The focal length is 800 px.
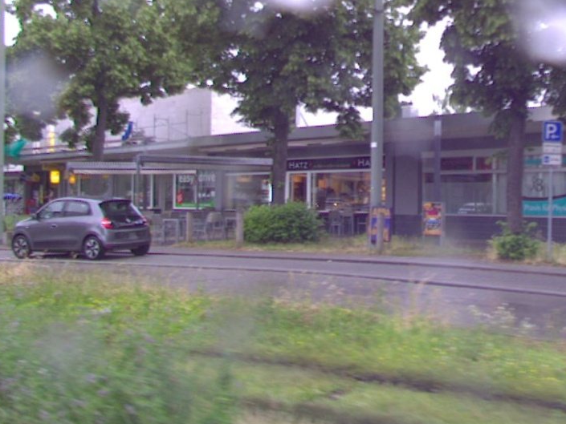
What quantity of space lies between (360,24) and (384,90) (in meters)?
2.07

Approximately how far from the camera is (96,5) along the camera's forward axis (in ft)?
110

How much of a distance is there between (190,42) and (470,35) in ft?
30.9

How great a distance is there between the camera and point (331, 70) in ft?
70.3

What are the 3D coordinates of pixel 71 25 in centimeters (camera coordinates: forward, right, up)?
(2995, -722, 644)

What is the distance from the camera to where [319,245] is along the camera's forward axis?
2351 centimetres

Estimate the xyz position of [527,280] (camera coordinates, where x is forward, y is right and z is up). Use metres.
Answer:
(14.13, 4.44, -1.24)

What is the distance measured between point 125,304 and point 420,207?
1839 cm

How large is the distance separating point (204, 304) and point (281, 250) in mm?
12013

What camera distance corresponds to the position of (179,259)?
20.7m

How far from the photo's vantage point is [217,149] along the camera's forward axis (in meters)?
35.0

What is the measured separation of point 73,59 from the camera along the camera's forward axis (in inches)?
1218

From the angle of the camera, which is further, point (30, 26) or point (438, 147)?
point (30, 26)

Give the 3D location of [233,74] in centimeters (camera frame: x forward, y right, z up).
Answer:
(2368, -135, 388)

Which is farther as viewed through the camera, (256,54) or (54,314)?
(256,54)

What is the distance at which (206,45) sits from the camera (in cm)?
2205

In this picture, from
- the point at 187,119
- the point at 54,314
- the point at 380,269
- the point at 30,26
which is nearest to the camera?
the point at 54,314

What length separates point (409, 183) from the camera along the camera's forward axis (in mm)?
27506

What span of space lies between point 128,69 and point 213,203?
8521 millimetres

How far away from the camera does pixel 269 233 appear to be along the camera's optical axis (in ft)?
76.6

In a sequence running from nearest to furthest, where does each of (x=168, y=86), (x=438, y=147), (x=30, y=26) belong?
(x=438, y=147), (x=30, y=26), (x=168, y=86)

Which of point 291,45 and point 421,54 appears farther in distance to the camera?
point 421,54

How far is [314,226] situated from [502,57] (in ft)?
31.4
